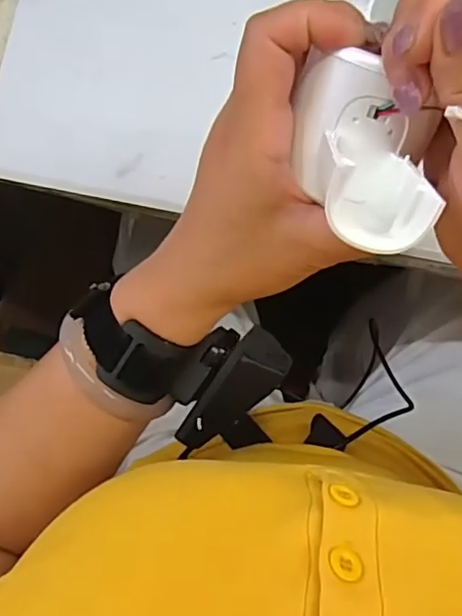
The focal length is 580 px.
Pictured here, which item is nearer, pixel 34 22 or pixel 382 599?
pixel 382 599

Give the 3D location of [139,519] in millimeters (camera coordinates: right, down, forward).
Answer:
(-37, 85, 240)

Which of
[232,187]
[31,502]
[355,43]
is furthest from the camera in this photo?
[31,502]

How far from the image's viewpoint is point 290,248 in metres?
0.232

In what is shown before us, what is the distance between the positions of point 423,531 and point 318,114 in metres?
0.168

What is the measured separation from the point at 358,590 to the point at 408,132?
0.167 m

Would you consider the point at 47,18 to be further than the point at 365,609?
Yes

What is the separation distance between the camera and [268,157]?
0.217 meters

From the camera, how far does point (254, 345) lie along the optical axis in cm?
28.1

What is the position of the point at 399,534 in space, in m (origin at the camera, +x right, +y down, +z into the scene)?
(0.066, 0.088, 0.229)

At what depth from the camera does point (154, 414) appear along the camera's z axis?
297mm

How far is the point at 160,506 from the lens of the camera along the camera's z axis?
247 millimetres

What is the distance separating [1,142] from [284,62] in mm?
246

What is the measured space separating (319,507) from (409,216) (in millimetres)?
124

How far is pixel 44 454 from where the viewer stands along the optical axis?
0.292 m

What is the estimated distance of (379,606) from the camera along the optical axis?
0.206m

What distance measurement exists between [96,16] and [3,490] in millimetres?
301

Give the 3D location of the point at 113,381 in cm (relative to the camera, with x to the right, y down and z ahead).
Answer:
(-5.4, 3.3, 26.9)

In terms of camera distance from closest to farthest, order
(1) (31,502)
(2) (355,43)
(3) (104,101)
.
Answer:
(2) (355,43) → (1) (31,502) → (3) (104,101)

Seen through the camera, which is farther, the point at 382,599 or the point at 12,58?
the point at 12,58

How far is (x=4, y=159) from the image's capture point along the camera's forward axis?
38.1cm

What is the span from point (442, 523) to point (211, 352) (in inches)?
4.94

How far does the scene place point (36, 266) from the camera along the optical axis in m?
0.888
